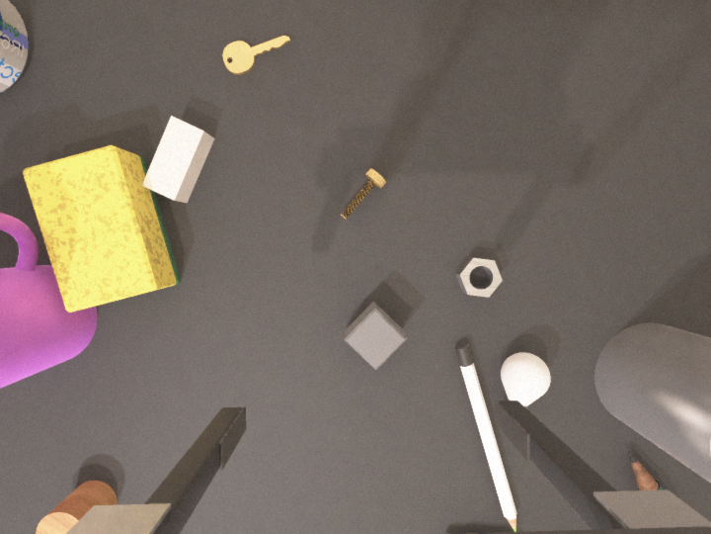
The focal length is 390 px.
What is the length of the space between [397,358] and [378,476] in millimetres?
91

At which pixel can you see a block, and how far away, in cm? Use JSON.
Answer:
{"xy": [178, 160], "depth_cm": 26.0}

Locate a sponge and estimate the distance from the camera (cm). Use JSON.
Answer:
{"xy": [101, 226], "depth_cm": 24.6}

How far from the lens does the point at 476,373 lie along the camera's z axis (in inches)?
11.18

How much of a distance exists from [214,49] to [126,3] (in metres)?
0.068

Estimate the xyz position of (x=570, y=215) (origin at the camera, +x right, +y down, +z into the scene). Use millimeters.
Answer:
(153, -37, 280)

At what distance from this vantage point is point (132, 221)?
24.6 cm

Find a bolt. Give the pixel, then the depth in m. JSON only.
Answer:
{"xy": [364, 191], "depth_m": 0.271}

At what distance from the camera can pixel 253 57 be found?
0.271 meters

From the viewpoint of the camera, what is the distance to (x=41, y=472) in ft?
0.973

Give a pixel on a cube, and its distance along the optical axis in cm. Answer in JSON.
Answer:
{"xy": [374, 335], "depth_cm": 25.7}

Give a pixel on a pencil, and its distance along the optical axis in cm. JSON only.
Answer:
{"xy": [487, 433], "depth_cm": 28.3}

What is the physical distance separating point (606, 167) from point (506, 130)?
0.076 m

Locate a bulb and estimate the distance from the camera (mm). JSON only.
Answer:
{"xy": [524, 378], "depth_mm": 258}

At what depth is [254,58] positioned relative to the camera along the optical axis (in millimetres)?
272

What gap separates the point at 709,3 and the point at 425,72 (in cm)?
20.0

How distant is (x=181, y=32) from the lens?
273 mm

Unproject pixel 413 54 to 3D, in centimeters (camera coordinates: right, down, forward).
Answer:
(4.0, -14.7, 27.3)

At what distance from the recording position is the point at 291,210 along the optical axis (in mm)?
281

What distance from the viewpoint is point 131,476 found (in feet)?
0.972
